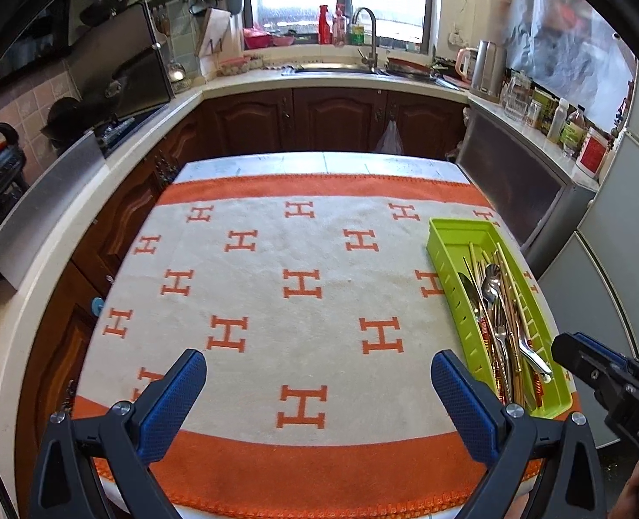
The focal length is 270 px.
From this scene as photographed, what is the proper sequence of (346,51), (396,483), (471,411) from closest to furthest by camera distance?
(471,411), (396,483), (346,51)

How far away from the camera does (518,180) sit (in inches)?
26.61

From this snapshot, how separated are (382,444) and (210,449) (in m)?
0.169

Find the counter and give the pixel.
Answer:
(180, 106)

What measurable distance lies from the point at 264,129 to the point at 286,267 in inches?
33.09

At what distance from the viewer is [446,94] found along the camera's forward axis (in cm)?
86.7

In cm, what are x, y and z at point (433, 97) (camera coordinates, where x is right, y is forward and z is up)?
(46.7, 88.3, 67.4)

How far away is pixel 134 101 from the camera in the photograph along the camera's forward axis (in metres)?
0.683

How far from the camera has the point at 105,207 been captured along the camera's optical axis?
0.402 m

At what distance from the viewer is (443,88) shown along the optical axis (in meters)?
0.871

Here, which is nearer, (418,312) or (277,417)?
(277,417)

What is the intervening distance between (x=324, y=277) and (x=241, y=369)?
0.504 feet

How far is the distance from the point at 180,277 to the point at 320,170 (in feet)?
1.120

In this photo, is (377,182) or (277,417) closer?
(277,417)

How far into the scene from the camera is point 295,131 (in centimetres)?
99.3

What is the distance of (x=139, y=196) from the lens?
538mm

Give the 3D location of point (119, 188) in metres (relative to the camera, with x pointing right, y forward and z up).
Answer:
(-0.428, 0.443, 0.161)

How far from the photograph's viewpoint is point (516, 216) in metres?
0.707
